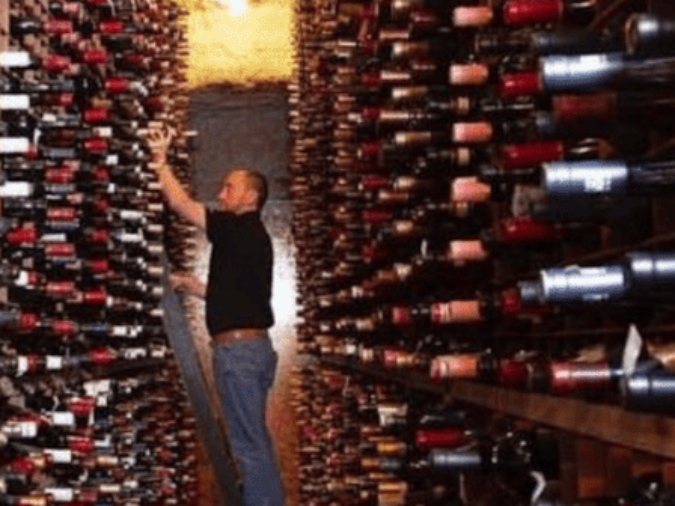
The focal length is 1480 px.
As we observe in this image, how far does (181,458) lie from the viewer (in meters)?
7.25

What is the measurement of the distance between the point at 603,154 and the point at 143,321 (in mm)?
4651

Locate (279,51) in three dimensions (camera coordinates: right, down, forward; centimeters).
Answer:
(-34, -118, 877)

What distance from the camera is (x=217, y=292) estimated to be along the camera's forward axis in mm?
5886

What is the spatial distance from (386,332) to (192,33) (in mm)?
5119

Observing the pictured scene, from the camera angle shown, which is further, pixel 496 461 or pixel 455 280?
pixel 455 280

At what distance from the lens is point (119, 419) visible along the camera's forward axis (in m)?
5.37

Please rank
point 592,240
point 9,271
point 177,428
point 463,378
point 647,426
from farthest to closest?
1. point 177,428
2. point 9,271
3. point 463,378
4. point 592,240
5. point 647,426

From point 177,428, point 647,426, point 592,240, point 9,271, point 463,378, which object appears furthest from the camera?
point 177,428

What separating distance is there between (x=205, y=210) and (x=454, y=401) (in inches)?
132

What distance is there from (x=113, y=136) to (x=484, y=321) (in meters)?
3.05

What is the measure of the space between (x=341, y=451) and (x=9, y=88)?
6.92 feet

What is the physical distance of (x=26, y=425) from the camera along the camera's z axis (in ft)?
11.3

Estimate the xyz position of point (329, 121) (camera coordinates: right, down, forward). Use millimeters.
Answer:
(-35, -527, 5970)

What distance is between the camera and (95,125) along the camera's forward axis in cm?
495

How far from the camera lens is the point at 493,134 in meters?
2.31

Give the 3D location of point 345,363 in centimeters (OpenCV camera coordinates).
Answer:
(3, 39, 527)

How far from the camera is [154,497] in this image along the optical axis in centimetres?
570

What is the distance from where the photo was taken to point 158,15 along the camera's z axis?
686 cm

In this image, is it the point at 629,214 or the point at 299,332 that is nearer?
the point at 629,214

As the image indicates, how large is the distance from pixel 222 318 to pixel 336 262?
609 millimetres

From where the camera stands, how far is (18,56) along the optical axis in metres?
3.64

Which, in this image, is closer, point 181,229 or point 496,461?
point 496,461
